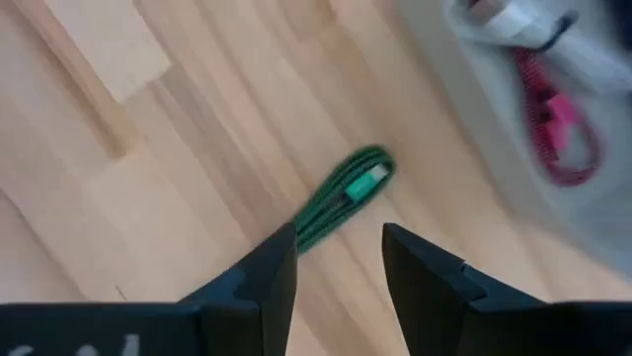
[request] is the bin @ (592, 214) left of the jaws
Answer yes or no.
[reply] no
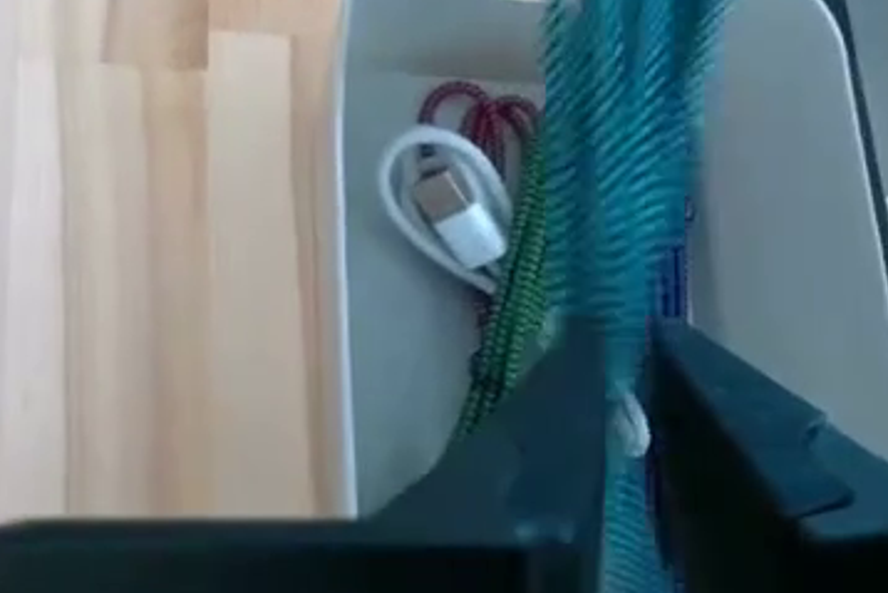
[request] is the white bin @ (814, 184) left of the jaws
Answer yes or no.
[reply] no
